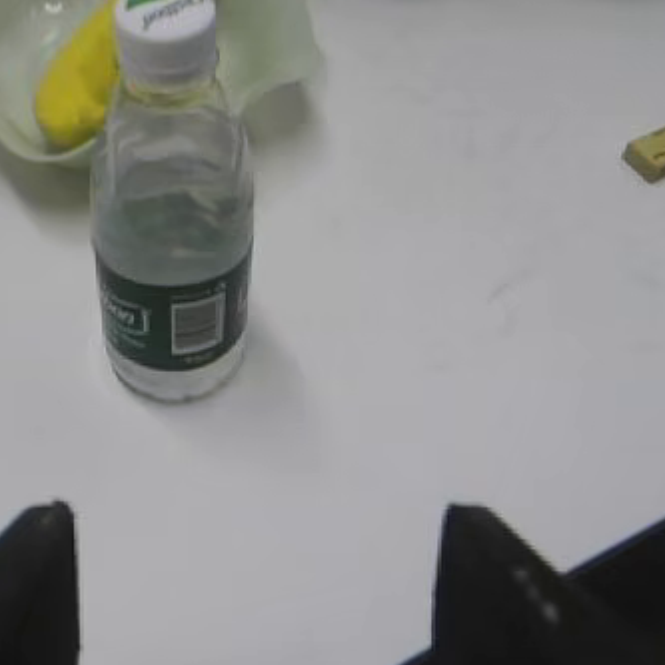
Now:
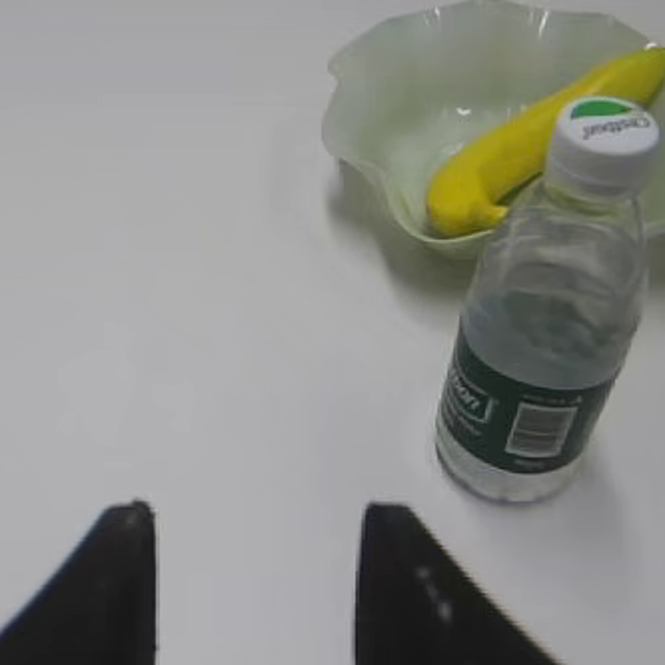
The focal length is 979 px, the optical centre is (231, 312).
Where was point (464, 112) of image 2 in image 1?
[53, 8]
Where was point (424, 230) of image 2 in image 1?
[42, 147]
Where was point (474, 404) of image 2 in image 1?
[130, 319]
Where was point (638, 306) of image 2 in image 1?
[248, 176]
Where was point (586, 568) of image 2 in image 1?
[277, 435]
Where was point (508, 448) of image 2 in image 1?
[174, 350]
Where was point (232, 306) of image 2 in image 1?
out of view
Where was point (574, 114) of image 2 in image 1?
[129, 4]
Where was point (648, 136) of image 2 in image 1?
[204, 13]
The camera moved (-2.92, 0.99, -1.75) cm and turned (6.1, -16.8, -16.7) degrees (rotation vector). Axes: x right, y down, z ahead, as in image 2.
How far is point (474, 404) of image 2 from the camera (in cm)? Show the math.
In image 1: (130, 319)
Lens distortion: small
Corrected for the turn = (130, 319) rotated by (-6.1, 16.8, 16.7) degrees = (403, 436)
Parallax in x = 403 - 474 = -71 px
Pixels from centre = 403 - 231 = 172 px
Depth = (focal length * move right - pixels from centre * move ahead) / parallax = (979 * (-2.92) - 172 * (-1.75)) / (-71) = (-2858.68 - (-301)) / (-71) = -2557.68 / (-71) = 36.0 cm
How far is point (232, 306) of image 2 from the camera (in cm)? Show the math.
In image 1: out of view, so can't triangulate
Depth ≈ 47.6 cm
